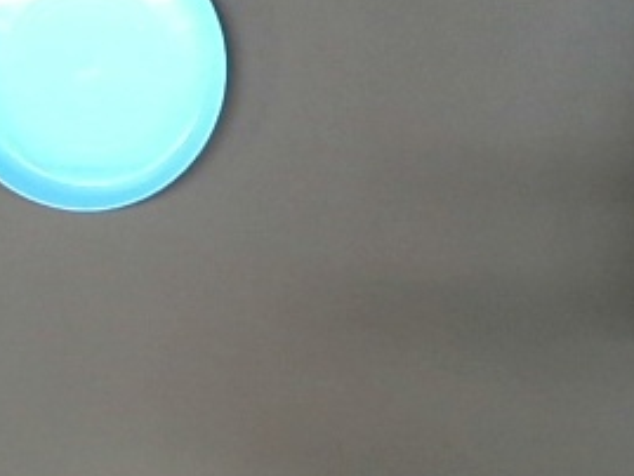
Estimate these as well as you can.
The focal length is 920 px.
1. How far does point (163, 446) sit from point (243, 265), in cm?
It comes to 14.3 cm.
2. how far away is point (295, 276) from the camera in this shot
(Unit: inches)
Point (295, 276) sits about 24.4 in away.
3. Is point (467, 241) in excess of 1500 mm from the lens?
No
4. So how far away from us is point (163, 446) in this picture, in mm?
I'd estimate 641 mm.
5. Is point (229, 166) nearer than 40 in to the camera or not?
Yes
